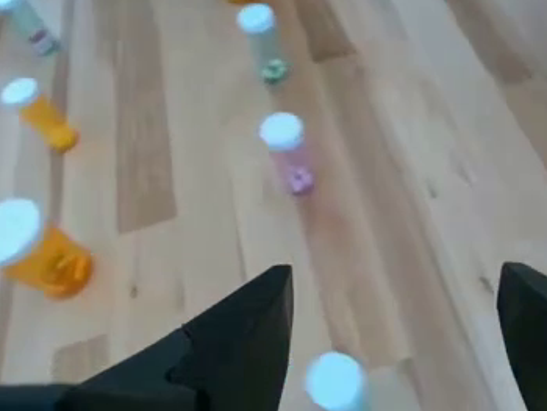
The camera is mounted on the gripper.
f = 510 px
With x increasing to the right across the image, is the x-coordinate of the small medicine bottle at pixel 255,17 greater than that of the white cap at pixel 5,233?
Answer:
Yes.
If something were placed exactly halfway between the small medicine bottle at pixel 255,17 and the white cap at pixel 5,233, would it appear to the right of the small medicine bottle at pixel 255,17?
Answer:
No.
After a vertical cut through the gripper's center, which piece, left or right, should I keep to hold on to the pink bottle at pixel 283,128?
Answer:
Left.
If the gripper needs to reach the pink bottle at pixel 283,128, does it go left or right from the camera's viewpoint?
Answer:
Left.
